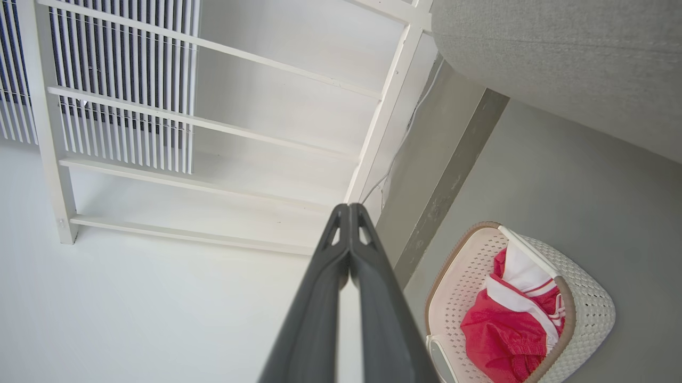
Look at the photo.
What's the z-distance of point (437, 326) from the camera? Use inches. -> 20.6 in
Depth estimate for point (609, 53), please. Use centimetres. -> 15.1 cm
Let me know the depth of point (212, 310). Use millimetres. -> 835 mm
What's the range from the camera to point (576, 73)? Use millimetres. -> 182 mm
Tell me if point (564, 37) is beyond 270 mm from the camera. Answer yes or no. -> no
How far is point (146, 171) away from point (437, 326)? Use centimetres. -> 84.8 cm
